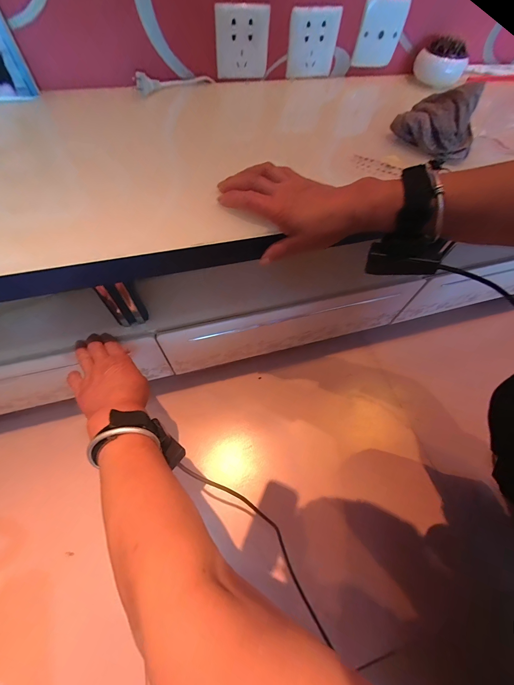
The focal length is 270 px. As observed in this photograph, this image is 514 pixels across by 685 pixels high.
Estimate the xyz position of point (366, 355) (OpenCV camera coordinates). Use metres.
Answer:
(0.276, 0.032, 0.675)

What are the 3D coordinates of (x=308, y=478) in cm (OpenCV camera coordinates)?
(10.5, 27.6, 54.5)

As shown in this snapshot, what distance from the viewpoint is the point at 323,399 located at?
62.7 centimetres

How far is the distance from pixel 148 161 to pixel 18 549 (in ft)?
2.496

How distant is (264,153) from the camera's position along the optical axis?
1.982 feet

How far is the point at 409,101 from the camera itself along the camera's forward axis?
523 mm

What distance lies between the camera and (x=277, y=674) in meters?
0.123

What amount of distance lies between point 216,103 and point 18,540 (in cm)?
87.9

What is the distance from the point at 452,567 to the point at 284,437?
1.208 ft

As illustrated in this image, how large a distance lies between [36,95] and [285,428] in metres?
0.719

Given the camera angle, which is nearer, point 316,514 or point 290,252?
point 290,252

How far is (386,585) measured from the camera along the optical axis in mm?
477

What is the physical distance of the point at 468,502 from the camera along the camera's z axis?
529 mm

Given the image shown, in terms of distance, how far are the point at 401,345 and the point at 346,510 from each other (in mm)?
405

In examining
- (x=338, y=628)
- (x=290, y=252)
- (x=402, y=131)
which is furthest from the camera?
(x=338, y=628)

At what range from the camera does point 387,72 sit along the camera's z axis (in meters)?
0.503

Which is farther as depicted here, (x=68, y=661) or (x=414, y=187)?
(x=68, y=661)

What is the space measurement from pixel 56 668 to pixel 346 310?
0.760 metres

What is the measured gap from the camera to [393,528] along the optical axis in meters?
0.513

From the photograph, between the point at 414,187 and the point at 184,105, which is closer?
the point at 414,187

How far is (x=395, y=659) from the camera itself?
0.432 metres

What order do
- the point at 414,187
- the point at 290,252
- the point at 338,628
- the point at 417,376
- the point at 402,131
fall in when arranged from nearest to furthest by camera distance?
the point at 414,187, the point at 290,252, the point at 402,131, the point at 338,628, the point at 417,376

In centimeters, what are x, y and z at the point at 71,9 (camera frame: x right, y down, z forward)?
(-25.9, -46.6, 37.6)
